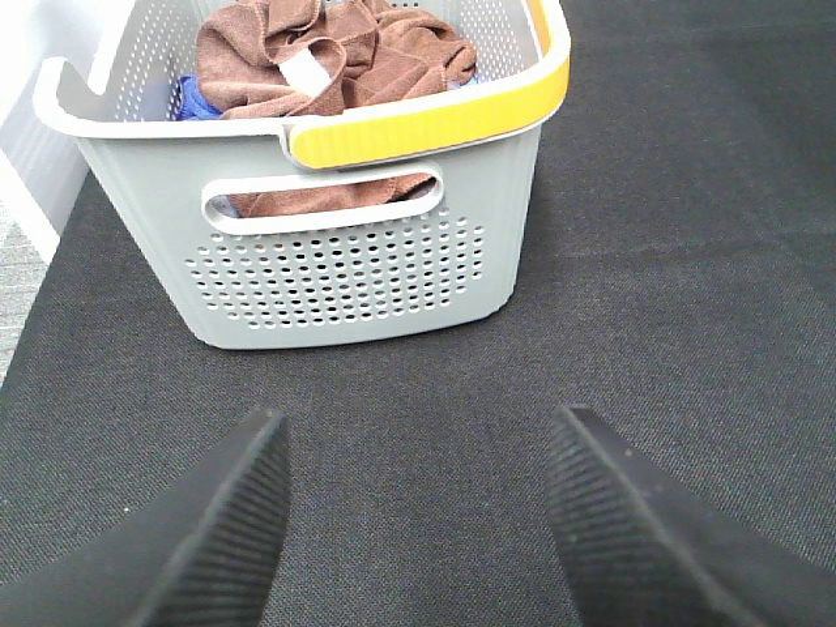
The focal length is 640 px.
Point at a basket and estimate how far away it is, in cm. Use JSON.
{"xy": [427, 261], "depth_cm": 38.3}
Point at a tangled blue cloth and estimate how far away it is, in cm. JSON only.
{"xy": [196, 107], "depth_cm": 49.0}
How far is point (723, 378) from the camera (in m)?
0.41
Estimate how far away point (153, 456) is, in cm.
39.2
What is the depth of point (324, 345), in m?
0.43
